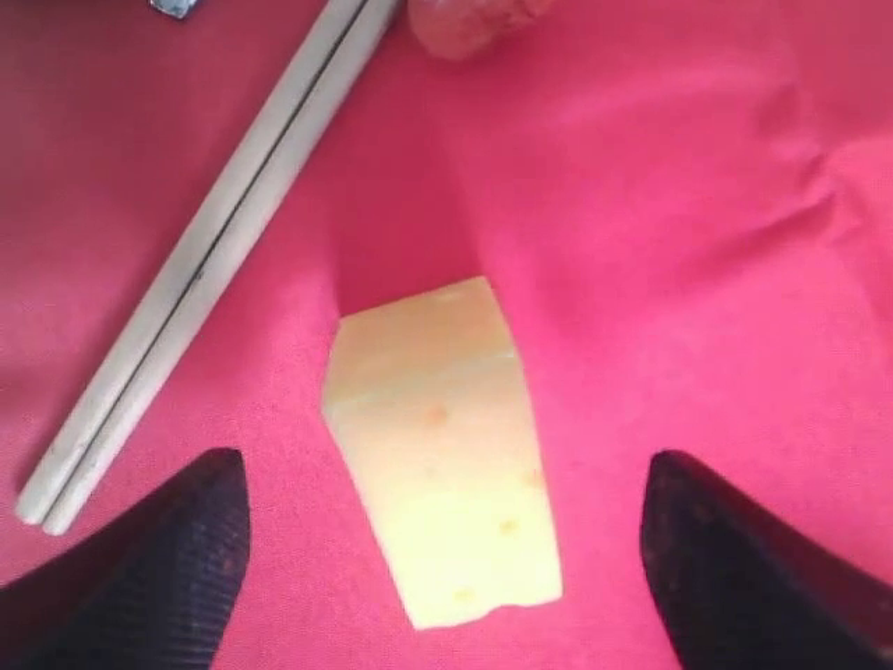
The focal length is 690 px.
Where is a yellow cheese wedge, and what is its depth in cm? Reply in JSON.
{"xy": [426, 404], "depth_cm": 10.7}
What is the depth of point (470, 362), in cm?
10.6
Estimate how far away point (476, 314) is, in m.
0.126
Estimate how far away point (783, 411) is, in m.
0.148
